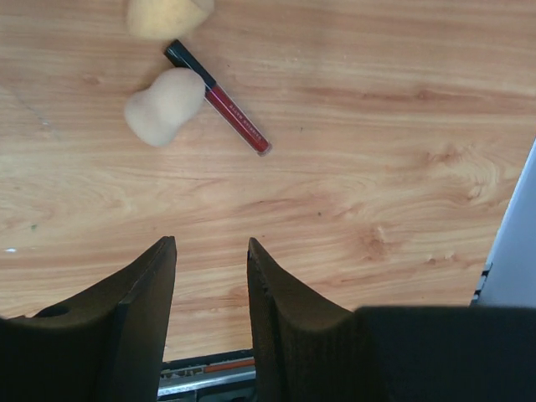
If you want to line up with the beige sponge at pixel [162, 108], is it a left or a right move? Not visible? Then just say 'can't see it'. left
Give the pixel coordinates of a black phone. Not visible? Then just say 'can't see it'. can't see it
